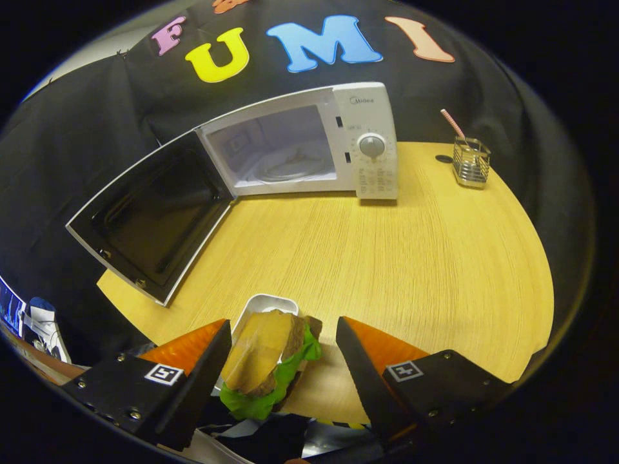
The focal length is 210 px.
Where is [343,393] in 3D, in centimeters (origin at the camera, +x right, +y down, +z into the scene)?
(4.4, 19.6, 15.9)

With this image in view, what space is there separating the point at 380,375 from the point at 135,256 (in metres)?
0.363

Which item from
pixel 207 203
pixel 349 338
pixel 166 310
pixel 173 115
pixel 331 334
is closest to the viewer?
pixel 349 338

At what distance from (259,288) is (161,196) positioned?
25.8 cm

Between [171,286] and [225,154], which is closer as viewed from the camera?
[171,286]

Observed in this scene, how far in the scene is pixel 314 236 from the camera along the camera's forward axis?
0.360 m

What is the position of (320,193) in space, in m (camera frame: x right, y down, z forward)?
(0.026, -0.096, 0.452)

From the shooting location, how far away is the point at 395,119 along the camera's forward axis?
553mm

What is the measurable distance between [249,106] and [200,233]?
31.1 centimetres

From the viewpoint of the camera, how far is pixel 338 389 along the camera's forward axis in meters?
0.164

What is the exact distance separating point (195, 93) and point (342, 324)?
3.525 feet

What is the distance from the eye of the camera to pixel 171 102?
2.190 ft

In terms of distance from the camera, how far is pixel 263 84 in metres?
0.604

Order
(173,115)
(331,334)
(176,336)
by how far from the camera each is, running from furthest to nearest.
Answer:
(173,115) → (176,336) → (331,334)

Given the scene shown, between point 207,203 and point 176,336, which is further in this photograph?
point 207,203

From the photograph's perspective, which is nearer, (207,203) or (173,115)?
(207,203)

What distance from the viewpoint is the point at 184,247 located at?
1.193 ft

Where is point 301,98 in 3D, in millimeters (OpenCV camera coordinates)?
(-5, -242, 269)

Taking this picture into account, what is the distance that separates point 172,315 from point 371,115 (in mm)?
497

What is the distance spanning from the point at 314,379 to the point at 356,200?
351mm

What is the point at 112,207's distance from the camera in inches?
8.17

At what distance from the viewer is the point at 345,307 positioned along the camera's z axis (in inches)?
9.78

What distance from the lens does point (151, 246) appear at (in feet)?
0.945
